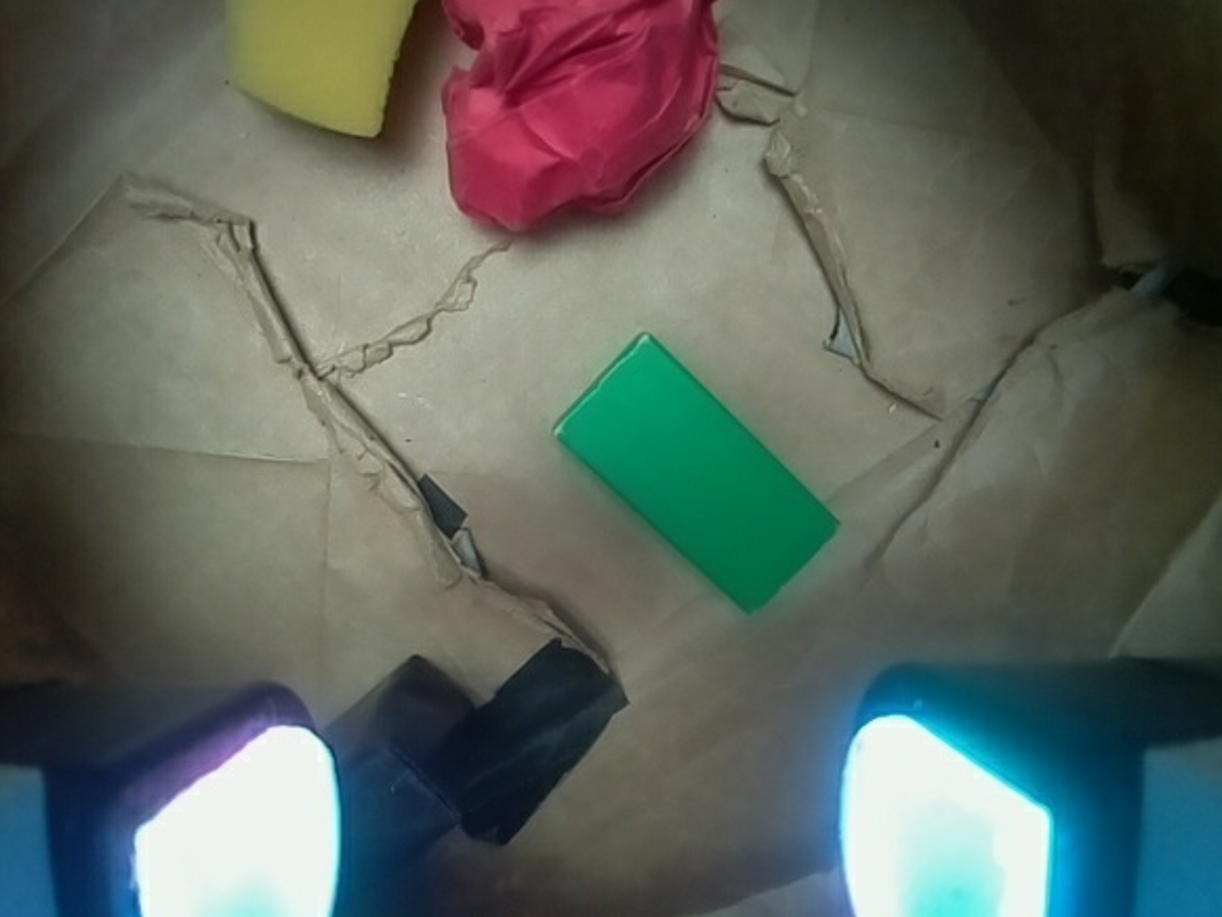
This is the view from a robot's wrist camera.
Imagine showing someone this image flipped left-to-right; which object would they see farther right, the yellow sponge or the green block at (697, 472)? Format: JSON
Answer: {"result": "the yellow sponge"}
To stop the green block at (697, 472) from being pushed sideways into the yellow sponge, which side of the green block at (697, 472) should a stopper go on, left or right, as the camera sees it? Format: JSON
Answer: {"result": "left"}
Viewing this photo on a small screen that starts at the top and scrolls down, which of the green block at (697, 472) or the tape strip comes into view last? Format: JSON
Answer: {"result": "the tape strip"}
